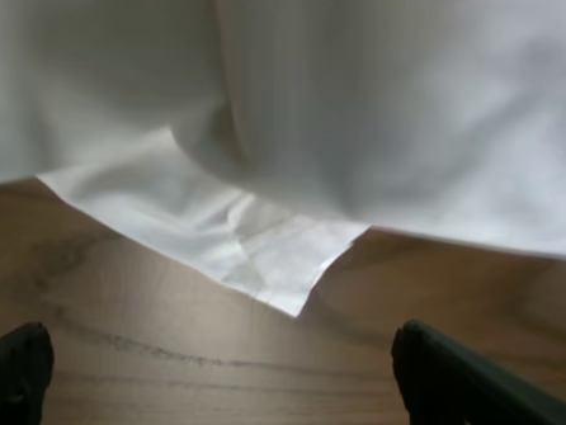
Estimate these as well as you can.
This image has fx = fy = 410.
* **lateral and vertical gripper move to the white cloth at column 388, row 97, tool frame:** 0.06 metres right / 0.04 metres up
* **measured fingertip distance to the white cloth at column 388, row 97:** 0.11 metres
